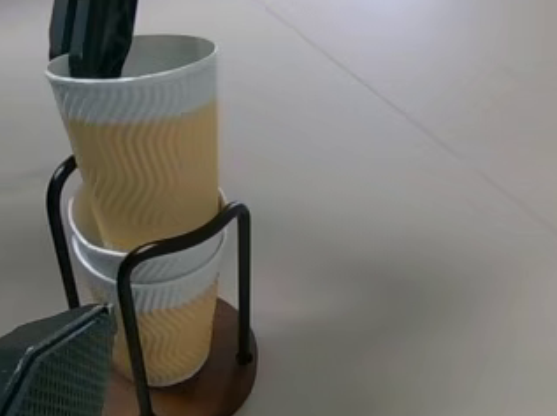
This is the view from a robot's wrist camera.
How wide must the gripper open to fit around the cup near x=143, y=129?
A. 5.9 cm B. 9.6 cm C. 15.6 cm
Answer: A.
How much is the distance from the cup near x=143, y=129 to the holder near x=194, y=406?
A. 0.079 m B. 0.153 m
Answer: B.
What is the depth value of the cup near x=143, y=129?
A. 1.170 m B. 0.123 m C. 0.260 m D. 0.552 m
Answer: C.
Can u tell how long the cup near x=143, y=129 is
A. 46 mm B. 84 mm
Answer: B.
